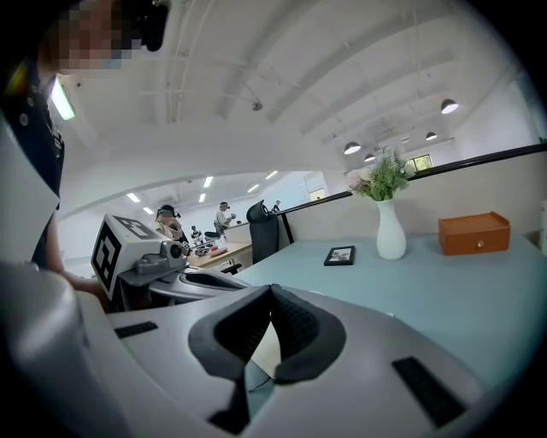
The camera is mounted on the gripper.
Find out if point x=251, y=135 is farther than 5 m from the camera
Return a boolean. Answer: False
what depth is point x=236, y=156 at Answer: The camera is 2.56 m from point x=236, y=156.
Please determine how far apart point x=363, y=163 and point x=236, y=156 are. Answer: Estimated: 5.47 m.
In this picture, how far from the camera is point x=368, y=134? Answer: Depth: 3.59 m.
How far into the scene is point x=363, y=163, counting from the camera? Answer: The depth is 4.79 m.
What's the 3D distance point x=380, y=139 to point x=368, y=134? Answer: Just about 0.75 m.
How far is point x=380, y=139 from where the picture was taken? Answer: Roughly 3.72 m.
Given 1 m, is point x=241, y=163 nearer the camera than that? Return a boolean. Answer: False
